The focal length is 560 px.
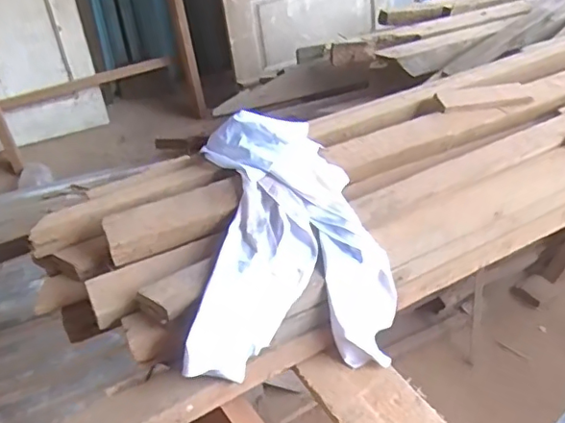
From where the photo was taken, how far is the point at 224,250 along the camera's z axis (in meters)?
0.727

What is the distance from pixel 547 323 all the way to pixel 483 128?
1.153 metres

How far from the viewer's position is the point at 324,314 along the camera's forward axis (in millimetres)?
727

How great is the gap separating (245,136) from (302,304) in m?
0.316

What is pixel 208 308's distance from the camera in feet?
2.179

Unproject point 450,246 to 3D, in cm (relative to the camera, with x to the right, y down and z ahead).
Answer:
(24.3, 5.1, 80.4)

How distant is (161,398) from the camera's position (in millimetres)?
671

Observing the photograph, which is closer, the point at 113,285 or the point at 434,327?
the point at 113,285

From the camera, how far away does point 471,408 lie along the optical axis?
1.646m

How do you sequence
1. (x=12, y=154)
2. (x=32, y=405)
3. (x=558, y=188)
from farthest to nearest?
1. (x=12, y=154)
2. (x=32, y=405)
3. (x=558, y=188)

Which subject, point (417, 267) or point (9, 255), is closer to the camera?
point (417, 267)

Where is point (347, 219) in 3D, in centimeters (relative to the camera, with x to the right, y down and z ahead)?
(9.0, 1.1, 76.9)

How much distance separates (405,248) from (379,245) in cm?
5.6

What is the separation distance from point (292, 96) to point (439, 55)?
1.667 feet

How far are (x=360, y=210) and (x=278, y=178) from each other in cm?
12.9

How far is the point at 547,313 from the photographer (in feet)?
6.065

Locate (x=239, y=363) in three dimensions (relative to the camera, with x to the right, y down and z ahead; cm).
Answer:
(-5.2, 18.6, 67.9)

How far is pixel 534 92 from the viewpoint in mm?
988

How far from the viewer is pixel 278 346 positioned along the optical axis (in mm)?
715

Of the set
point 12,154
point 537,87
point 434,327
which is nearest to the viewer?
point 537,87

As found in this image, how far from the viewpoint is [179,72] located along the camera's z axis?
2.828m

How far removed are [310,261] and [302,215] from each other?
78mm

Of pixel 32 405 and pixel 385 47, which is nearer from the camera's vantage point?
pixel 32 405
